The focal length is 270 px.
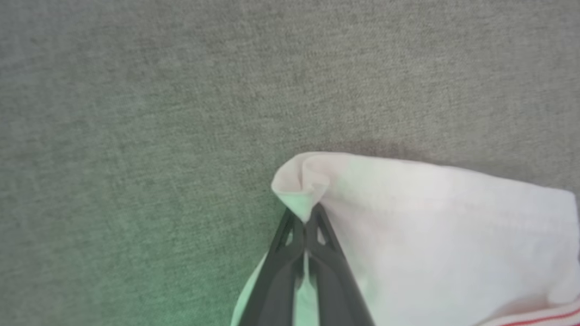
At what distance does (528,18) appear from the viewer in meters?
0.11

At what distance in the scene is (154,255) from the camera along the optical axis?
0.10 meters

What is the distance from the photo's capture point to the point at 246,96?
0.10 meters

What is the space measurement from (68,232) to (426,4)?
0.16 m

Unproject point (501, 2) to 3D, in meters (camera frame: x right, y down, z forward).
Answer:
(0.091, -0.069, 0.106)

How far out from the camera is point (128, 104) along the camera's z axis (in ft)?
0.31

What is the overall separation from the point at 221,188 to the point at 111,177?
37 mm

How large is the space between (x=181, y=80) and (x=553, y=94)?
16.0 centimetres

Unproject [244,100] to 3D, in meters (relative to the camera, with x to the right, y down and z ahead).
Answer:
(-0.016, -0.023, 0.098)

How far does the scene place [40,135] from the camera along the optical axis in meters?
0.09

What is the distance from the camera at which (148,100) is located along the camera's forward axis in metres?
0.09

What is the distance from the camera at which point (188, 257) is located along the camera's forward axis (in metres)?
0.10

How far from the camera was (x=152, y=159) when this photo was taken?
0.10m

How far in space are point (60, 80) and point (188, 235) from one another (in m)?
0.07
